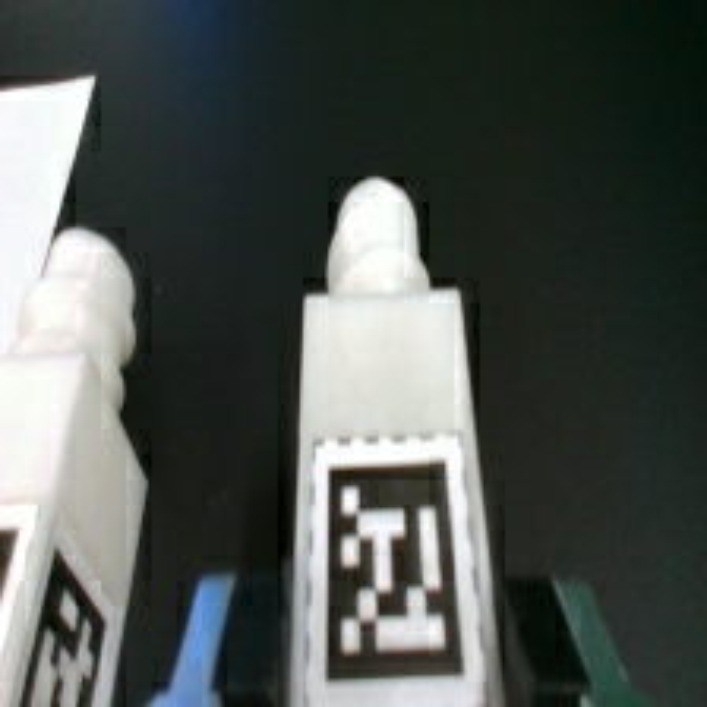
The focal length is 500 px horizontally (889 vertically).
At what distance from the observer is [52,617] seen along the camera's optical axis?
0.086m

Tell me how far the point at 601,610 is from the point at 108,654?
10.2cm

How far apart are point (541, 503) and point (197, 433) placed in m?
0.084

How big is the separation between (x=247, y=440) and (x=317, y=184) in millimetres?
56

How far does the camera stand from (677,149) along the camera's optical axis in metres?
0.153

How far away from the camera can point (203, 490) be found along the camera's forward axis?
121 millimetres

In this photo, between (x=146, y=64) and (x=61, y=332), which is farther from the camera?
(x=146, y=64)

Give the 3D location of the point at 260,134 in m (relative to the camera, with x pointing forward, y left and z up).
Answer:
(0.170, 0.033, 0.041)

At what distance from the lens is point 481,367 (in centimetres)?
12.9

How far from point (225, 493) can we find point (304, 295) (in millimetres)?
39

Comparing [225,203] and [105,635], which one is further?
[225,203]

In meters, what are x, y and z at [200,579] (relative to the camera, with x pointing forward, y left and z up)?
(0.113, 0.036, -0.029)

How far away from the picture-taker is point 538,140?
0.159 m

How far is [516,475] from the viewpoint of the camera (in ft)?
0.383

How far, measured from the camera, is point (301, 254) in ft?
0.485

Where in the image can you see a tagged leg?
[386, 411]

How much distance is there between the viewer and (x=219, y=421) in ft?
0.420

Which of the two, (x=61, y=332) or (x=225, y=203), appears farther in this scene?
(x=225, y=203)
